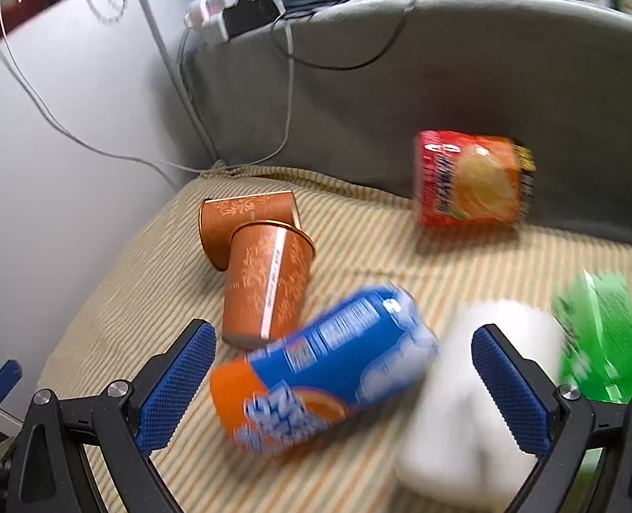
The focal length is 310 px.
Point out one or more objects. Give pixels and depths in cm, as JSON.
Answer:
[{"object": "green packet", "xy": [601, 330], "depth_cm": 10.8}, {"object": "white mug", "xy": [470, 401], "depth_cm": 10.9}, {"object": "red snack tub", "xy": [470, 180], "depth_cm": 20.4}]

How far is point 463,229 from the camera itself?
251 mm

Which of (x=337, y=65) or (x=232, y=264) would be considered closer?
(x=232, y=264)

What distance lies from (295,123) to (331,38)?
0.401 ft

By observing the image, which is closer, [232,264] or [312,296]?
[232,264]

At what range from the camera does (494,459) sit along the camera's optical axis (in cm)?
8.9

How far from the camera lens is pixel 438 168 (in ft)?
0.687

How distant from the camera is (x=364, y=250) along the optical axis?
0.888ft

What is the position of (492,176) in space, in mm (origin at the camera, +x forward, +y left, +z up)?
(200, -131, 59)

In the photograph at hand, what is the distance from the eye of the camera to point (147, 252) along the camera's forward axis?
1.218 ft

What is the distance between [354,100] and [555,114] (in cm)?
19.7

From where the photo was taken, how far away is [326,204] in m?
0.327

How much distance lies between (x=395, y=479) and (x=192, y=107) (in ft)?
1.697

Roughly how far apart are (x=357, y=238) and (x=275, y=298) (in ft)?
0.366

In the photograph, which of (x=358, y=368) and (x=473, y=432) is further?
(x=358, y=368)

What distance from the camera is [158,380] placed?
0.243ft

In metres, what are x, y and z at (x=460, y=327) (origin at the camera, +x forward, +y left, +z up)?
(0.141, -0.071, -0.037)

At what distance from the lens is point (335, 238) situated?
0.291m
